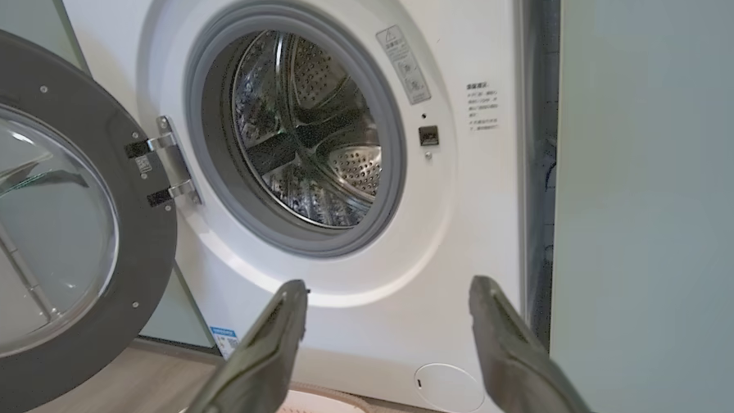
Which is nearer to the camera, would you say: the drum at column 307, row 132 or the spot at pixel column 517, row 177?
The spot at pixel column 517, row 177

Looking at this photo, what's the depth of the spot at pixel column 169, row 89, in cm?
57.9 cm

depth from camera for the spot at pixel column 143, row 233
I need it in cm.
58.9 cm

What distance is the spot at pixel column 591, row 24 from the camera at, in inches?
13.4 in

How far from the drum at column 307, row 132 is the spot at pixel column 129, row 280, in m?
0.375 m

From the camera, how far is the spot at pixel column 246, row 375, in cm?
7.4 cm

